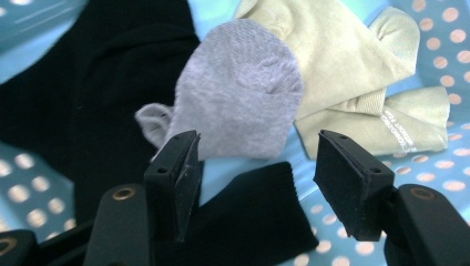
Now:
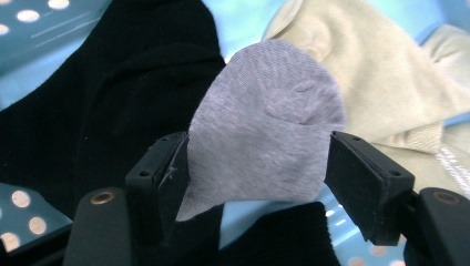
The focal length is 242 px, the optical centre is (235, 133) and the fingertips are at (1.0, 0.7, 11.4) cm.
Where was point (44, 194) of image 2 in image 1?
[45, 156]
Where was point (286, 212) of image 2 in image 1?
[258, 171]
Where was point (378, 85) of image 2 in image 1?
[331, 58]
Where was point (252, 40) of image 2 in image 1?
[222, 20]
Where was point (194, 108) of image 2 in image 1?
[175, 78]
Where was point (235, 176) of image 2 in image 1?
[214, 135]
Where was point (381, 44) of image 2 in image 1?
[334, 23]
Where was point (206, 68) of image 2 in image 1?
[183, 45]
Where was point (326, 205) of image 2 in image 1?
[292, 164]
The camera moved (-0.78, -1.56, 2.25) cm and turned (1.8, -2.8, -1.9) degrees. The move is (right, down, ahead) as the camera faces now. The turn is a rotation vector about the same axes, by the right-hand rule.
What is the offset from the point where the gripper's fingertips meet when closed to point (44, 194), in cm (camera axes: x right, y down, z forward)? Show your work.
Match in image 1: (45, 156)
Lens distortion: small
Corrected for the turn = (45, 156) rotated by (-1.8, 2.8, 1.9) degrees = (62, 157)
Shift in y = 157 − 194 = -37 px
Pixels from centre = 157 − 133 = 24 px
Depth = (focal length × move down − pixels from centre × move ahead) ÷ shift = (242 × (-1.56) − 24 × 2.25) ÷ (-37) = (-377.52 − 54) ÷ (-37) = -431.52 ÷ (-37) = 11.7 cm
Right of the camera = (x − centre x) × depth ÷ focal length = (44 − 235) × 11.7 ÷ 242 = -9.2 cm
Down from the camera = (y − centre y) × depth ÷ focal length = (194 − 133) × 11.7 ÷ 242 = 2.9 cm
From the fingertips = (right, down, depth) − fingertips = (-9.2, 2.9, 11.7) − (1.0, 0.7, 11.4) = (-10.2, 2.2, 0.3) cm
Would closing now pinch that exact spot? no
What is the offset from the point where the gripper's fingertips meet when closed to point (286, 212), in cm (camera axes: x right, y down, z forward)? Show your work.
Match in image 1: (258, 171)
Lens distortion: small
Corrected for the turn = (258, 171) rotated by (-1.8, 2.8, 1.9) degrees = (269, 180)
Shift in y = 180 − 212 = -32 px
Pixels from centre = 180 − 133 = 47 px
Depth = (focal length × move down − pixels from centre × move ahead) ÷ shift = (242 × (-1.56) − 47 × 2.25) ÷ (-32) = (-377.52 − 105.75) ÷ (-32) = -483.27 ÷ (-32) = 15.1 cm
Right of the camera = (x − centre x) × depth ÷ focal length = (286 − 235) × 15.1 ÷ 242 = 3.2 cm
Down from the camera = (y − centre y) × depth ÷ focal length = (212 − 133) × 15.1 ÷ 242 = 4.9 cm
From the fingertips = (right, down, depth) − fingertips = (3.2, 4.9, 15.1) − (1.0, 0.7, 11.4) = (2.2, 4.2, 3.7) cm
Would closing now pinch that exact spot? no
